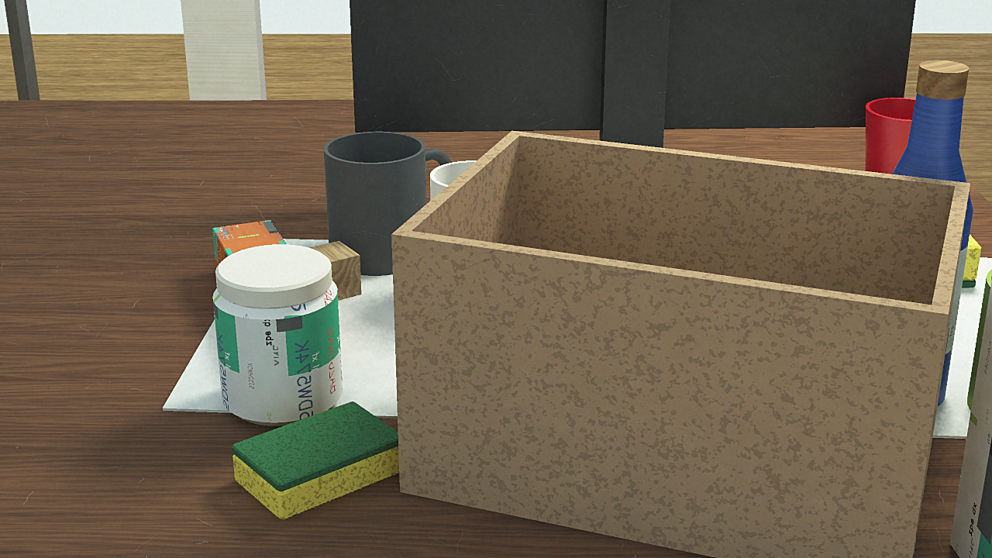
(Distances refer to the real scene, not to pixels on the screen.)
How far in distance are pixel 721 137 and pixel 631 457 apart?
2.508 feet

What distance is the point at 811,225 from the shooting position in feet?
2.92

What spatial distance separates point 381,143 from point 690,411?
509mm

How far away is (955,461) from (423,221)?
1.235 ft

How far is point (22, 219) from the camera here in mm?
1265

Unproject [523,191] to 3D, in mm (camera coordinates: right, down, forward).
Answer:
(19, -61, 954)

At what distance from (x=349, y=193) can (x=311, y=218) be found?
15.8 centimetres

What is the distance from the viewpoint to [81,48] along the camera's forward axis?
5.29m

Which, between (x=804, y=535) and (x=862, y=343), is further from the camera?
(x=804, y=535)

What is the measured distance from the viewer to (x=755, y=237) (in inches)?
35.75

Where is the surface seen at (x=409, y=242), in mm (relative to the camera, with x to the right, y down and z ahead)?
(-48, -20, 776)

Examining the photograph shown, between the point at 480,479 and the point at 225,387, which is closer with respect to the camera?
the point at 480,479

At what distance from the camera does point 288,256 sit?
0.93 metres

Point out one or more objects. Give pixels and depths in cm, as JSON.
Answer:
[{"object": "jar", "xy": [277, 334], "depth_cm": 88.7}, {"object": "mug", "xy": [374, 191], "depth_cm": 111.5}]

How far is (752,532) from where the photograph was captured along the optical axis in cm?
77.1

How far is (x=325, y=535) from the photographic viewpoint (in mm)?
809

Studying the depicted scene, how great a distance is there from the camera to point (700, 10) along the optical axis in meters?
1.23

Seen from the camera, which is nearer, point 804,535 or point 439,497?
point 804,535
